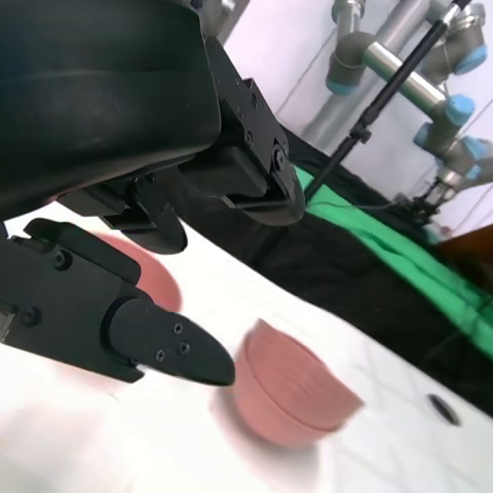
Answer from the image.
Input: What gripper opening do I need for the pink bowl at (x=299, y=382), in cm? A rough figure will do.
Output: 5
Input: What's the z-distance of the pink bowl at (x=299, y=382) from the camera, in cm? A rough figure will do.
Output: 33
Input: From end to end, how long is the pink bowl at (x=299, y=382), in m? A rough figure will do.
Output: 0.11
